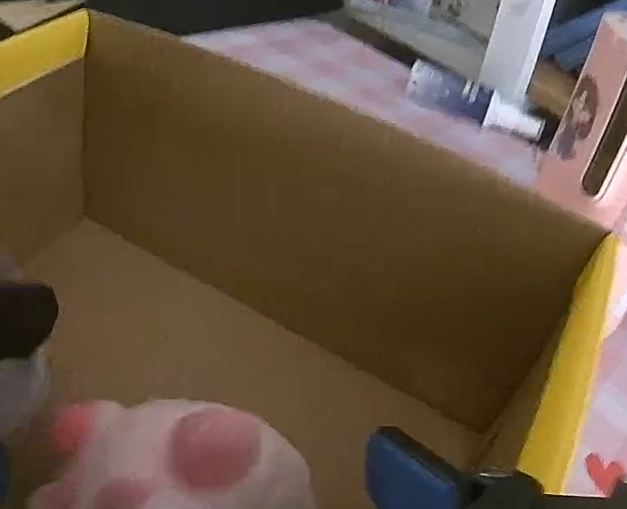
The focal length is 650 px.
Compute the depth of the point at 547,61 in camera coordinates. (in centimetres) roughly 54.1 centimetres
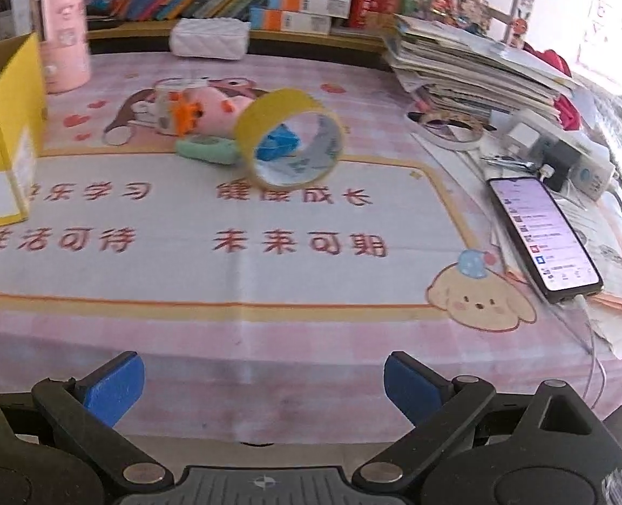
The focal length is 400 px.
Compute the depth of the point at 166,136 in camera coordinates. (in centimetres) roughly 39.2 centimetres
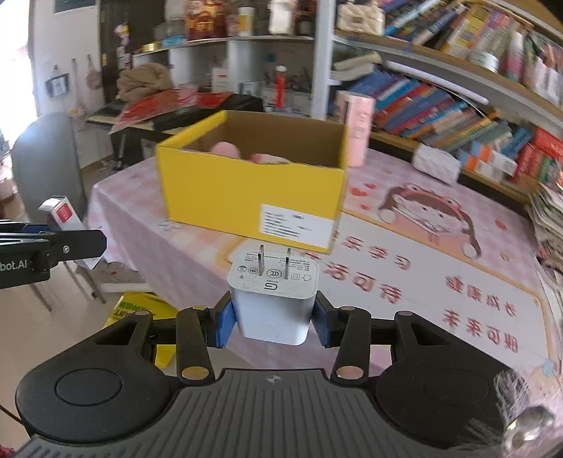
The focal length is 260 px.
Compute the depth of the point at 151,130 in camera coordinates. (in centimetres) roughly 72.4 centimetres
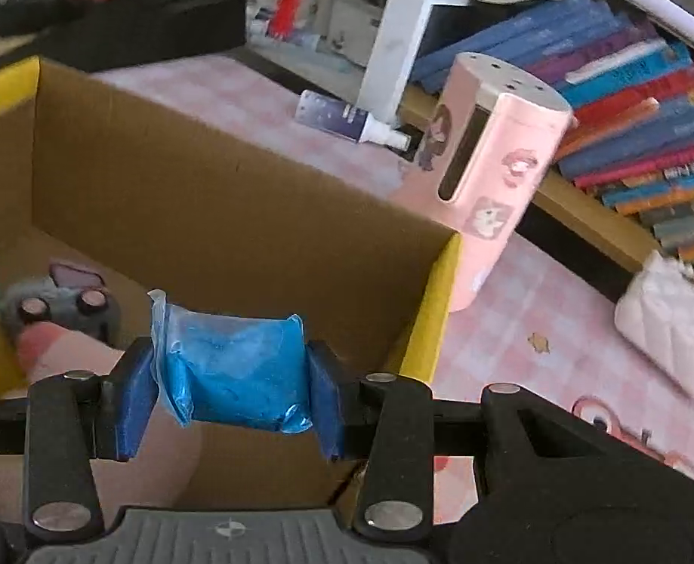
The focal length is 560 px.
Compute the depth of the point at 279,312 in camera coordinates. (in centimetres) roughly 29.1 centimetres
